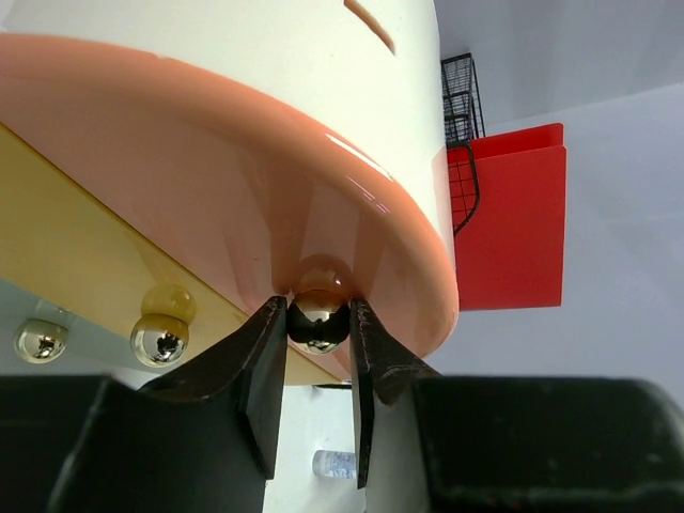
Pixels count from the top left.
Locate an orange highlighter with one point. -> No orange highlighter visible
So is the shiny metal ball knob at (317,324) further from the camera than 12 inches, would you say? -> No
